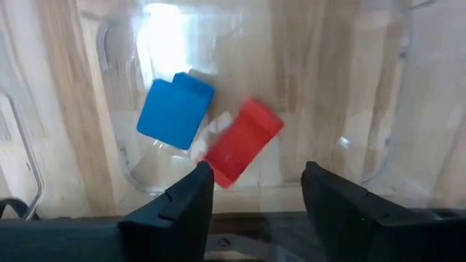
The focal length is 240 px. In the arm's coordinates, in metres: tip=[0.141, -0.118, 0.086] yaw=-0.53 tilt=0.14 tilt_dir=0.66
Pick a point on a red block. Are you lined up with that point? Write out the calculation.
Red block: at (242, 142)
Going straight down, the gripper lands at: (247, 146)
Offset right in the image: about -0.003 m
Offset up in the image: about 0.003 m
Image right, in the arm's axes = (cos(yaw), sin(yaw)) = (cos(-0.53), sin(-0.53)) = (0.863, -0.506)
Image up, in the arm's axes = (-sin(yaw), cos(yaw)) = (0.506, 0.863)
Move = offset right * image right + offset up * image up = -0.003 * (0.863, -0.506) + 0.003 * (0.506, 0.863) = (-0.001, 0.004) m
New position = tip + move = (0.141, -0.118) + (-0.001, 0.004) = (0.140, -0.114) m
Distance to move = sqrt((-0.001)^2 + 0.004^2) = 0.004 m
Lined up (within 0.02 m)? 0.004 < 0.02, so yes
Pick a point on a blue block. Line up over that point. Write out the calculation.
Blue block: at (175, 109)
Going straight down, the gripper lands at: (247, 146)
Offset right in the image: about -0.039 m
Offset up in the image: about 0.028 m
Image right, in the arm's axes = (cos(yaw), sin(yaw)) = (cos(-0.53), sin(-0.53)) = (0.863, -0.506)
Image up, in the arm's axes = (-sin(yaw), cos(yaw)) = (0.506, 0.863)
Move = offset right * image right + offset up * image up = -0.039 * (0.863, -0.506) + 0.028 * (0.506, 0.863) = (-0.019, 0.044) m
New position = tip + move = (0.141, -0.118) + (-0.019, 0.044) = (0.122, -0.074) m
Distance to move = sqrt((-0.019)^2 + 0.044^2) = 0.048 m
Lined up before the move (within 0.02 m)? 0.048 >= 0.02, so no
